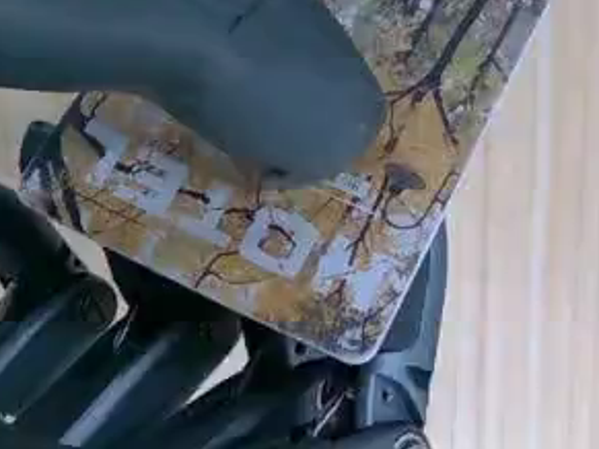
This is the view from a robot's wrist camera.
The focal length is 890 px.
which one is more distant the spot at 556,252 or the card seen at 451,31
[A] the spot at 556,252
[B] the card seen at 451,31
A

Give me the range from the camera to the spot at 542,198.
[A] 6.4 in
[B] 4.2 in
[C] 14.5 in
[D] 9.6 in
D

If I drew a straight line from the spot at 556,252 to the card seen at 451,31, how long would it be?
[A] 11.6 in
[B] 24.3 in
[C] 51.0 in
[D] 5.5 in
D

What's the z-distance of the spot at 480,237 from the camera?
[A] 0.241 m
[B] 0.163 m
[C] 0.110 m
A

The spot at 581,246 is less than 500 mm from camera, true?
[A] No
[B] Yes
B

